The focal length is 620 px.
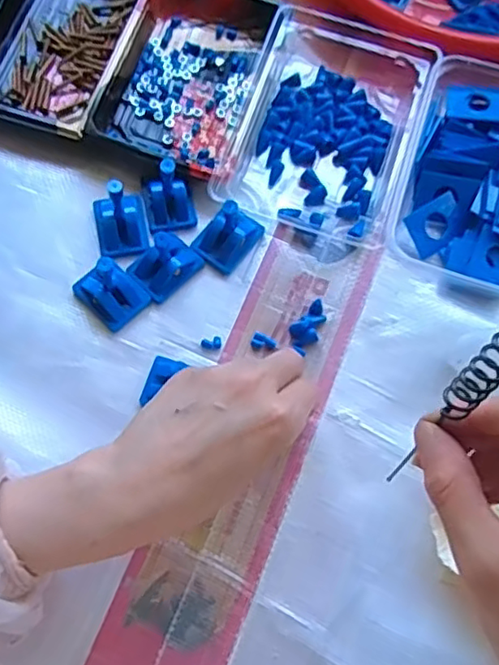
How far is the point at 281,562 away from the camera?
36.0 cm

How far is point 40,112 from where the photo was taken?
1.521 ft

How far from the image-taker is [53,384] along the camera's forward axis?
39.3 cm

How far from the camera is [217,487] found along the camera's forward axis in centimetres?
30.5

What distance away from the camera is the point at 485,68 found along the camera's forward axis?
467 millimetres

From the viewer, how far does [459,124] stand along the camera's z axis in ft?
1.514

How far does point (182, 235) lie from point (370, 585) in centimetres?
25.8

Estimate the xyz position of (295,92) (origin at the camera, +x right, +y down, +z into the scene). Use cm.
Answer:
(3.2, -17.7, 48.2)

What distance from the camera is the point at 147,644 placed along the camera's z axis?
0.334m

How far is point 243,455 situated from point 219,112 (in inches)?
11.21

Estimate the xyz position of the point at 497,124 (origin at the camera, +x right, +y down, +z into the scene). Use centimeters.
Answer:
(16.8, -14.1, 46.0)

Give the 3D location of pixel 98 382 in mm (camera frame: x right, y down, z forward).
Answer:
(-99, 33, 395)

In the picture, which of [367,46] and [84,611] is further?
[367,46]

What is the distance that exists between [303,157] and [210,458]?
10.16 inches

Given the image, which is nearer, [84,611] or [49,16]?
[84,611]

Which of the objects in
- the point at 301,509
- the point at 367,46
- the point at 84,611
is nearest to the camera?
the point at 84,611

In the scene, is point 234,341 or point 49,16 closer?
point 234,341

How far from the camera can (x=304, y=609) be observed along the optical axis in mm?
353

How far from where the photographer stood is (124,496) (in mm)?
287

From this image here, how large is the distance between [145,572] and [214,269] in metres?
0.204

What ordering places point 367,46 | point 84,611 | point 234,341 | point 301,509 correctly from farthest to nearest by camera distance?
point 367,46 > point 234,341 > point 301,509 > point 84,611

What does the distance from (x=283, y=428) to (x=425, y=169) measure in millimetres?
239

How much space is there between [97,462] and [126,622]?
10.7 cm
